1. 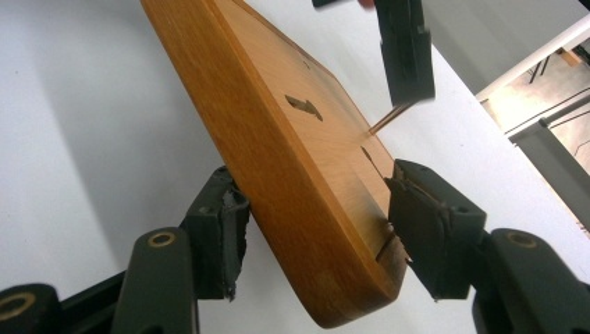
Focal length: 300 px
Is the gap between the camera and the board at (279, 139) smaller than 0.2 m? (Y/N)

Y

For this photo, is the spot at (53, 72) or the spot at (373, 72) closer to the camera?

the spot at (53, 72)

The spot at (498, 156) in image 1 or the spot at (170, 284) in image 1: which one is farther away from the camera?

the spot at (498, 156) in image 1

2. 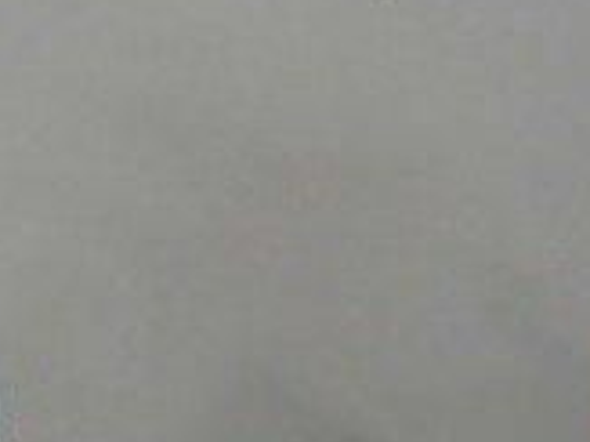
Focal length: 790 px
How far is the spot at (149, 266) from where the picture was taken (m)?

0.155 m

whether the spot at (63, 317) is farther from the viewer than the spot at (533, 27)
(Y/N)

N

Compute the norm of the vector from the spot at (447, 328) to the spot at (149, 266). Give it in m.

0.059 m

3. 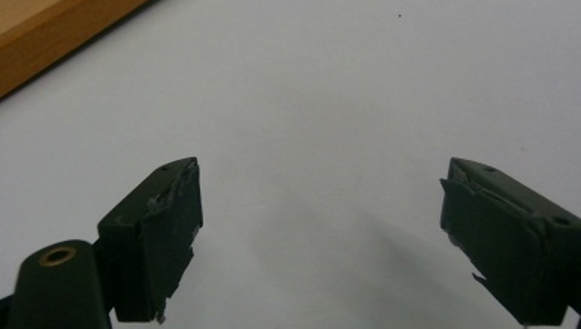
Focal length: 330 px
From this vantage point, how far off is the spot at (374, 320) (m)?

0.109 m

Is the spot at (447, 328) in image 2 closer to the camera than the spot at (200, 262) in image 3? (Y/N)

N

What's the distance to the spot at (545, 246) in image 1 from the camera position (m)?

0.063 m

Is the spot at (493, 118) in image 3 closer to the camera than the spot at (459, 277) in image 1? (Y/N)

N

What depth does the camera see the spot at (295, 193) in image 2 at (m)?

0.168 m

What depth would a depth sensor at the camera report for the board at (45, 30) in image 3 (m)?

0.165 m

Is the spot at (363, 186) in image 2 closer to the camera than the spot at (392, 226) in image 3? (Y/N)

N

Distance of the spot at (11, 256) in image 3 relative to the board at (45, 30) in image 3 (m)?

0.113 m

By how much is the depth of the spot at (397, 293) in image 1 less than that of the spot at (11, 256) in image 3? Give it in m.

0.052 m

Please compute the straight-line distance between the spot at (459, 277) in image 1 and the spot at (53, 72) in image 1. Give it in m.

0.195 m

